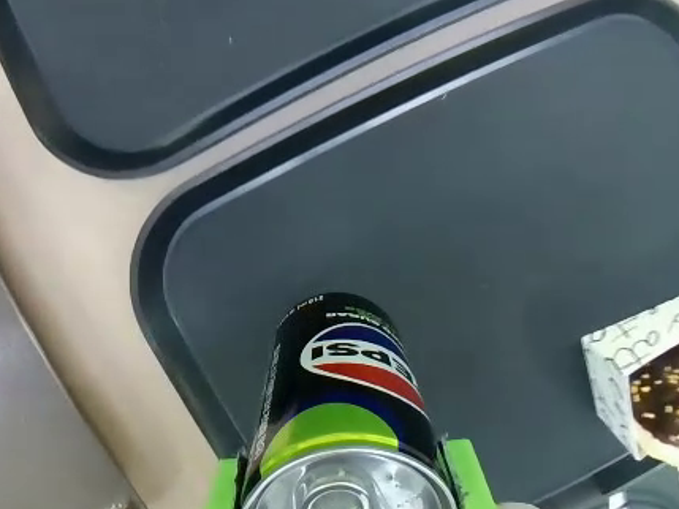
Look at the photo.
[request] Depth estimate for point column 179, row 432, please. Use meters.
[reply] 0.299
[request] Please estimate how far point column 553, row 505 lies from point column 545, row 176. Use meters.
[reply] 0.194
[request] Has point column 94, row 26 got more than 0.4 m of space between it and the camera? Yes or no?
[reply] No
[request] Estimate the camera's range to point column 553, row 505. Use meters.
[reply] 0.308
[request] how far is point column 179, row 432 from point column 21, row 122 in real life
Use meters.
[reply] 0.192
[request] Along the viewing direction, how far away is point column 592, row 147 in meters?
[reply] 0.273
